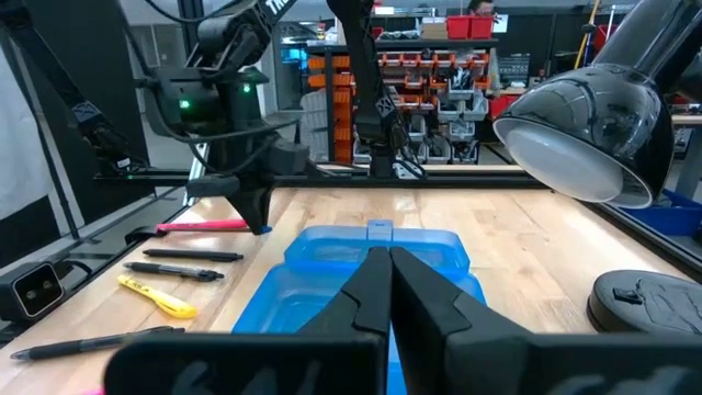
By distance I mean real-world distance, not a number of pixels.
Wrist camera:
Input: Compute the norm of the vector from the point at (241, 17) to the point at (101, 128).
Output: 52.3 centimetres
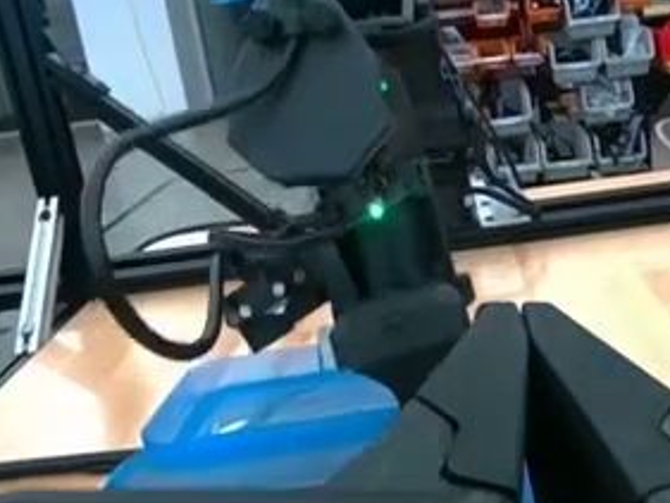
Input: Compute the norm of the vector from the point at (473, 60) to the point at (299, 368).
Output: 182.4 centimetres
